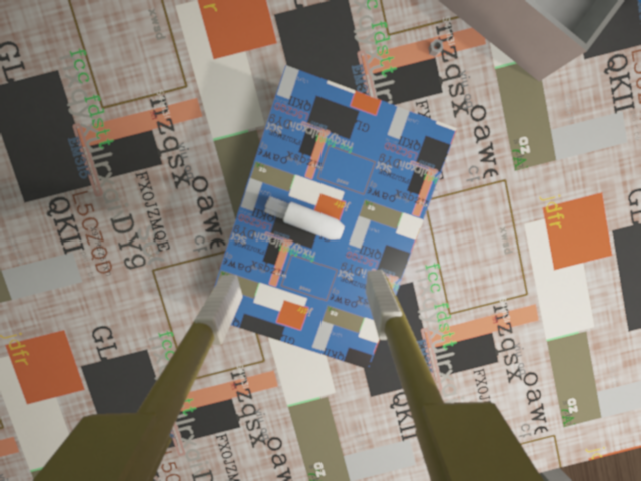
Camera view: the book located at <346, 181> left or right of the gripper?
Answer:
right
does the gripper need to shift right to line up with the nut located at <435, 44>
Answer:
yep
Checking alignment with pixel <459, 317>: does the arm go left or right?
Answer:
right
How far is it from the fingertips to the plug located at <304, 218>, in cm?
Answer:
roughly 5.5 cm
